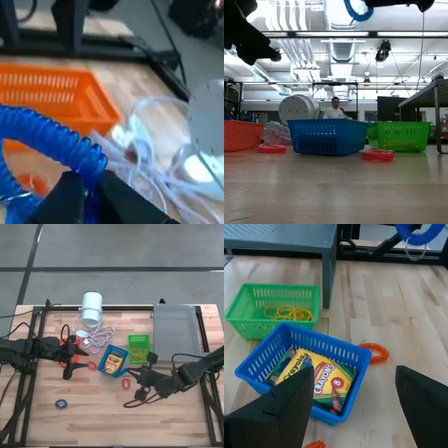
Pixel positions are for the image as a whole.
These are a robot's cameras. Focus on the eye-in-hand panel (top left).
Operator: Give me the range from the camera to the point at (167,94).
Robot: roughly 0.685 m
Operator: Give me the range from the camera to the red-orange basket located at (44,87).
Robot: roughly 0.518 m
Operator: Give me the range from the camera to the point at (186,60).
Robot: roughly 3.012 m
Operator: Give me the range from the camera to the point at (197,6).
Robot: roughly 3.462 m
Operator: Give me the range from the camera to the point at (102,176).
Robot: roughly 0.102 m
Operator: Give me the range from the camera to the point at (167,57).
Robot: roughly 0.753 m
